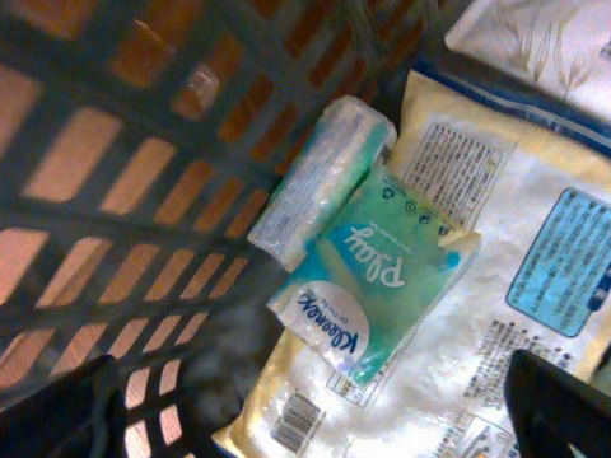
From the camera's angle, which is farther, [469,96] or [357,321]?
[469,96]

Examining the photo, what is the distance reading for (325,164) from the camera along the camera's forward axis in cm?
16.9

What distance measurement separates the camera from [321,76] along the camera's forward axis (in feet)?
0.52

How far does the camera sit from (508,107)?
0.18 metres

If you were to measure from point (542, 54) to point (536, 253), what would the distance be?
89 millimetres

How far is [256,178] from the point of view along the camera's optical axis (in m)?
0.17

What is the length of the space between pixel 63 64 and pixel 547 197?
0.586ft

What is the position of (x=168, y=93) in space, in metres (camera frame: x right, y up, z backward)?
(-0.037, 0.036, -0.111)

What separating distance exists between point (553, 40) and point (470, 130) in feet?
0.17

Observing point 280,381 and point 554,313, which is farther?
point 280,381

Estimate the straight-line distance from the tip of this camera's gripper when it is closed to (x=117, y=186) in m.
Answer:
0.07

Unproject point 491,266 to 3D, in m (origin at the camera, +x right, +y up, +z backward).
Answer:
(0.082, -0.016, -0.178)

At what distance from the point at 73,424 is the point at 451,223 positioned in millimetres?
139

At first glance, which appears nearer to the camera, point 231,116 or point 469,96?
point 231,116

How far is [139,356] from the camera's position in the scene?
0.612 feet

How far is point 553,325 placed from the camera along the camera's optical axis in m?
0.17

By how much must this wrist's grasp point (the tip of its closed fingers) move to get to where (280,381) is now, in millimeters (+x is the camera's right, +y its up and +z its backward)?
(-13, -39, -102)

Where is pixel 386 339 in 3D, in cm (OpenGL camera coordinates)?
(3.1, -4.2, -15.6)

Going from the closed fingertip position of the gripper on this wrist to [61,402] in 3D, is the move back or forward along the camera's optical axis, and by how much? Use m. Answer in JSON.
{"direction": "back", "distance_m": 0.020}

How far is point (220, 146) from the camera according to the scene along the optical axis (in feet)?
0.46

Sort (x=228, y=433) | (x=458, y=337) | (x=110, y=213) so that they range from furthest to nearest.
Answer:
(x=228, y=433) → (x=458, y=337) → (x=110, y=213)

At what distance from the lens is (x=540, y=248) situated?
172mm

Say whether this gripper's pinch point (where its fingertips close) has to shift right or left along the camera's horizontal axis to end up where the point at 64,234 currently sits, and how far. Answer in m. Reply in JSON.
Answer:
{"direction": "left", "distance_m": 0.067}

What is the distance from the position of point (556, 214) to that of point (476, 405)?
8.8 centimetres

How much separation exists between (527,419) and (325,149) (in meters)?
0.12

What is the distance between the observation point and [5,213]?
0.10m

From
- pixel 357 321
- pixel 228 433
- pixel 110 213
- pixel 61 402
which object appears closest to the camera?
pixel 61 402
